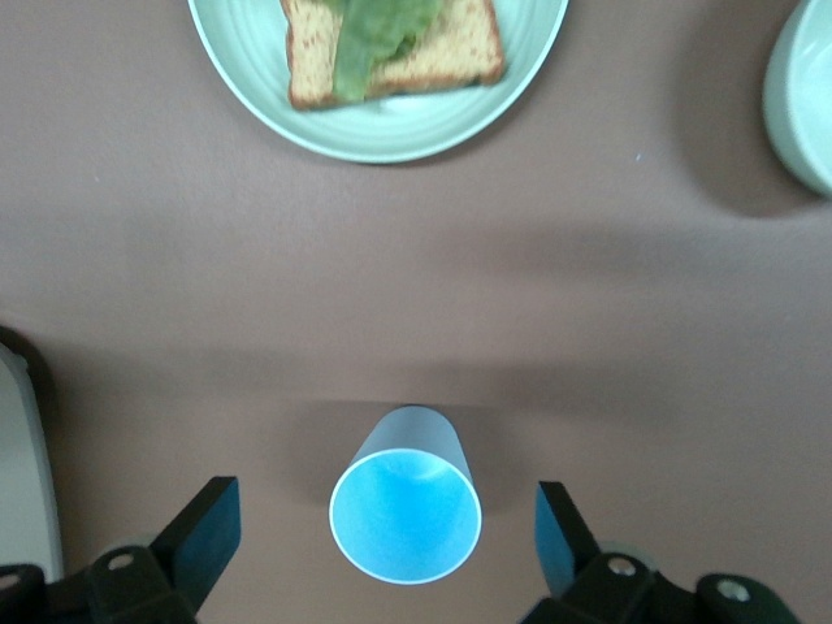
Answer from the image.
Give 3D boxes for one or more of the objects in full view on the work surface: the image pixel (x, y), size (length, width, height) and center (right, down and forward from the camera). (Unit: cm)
- blue cup: [406, 510]; [7.7, 7.6, 7.9]; [-0.4, 9.8, 29.4] cm

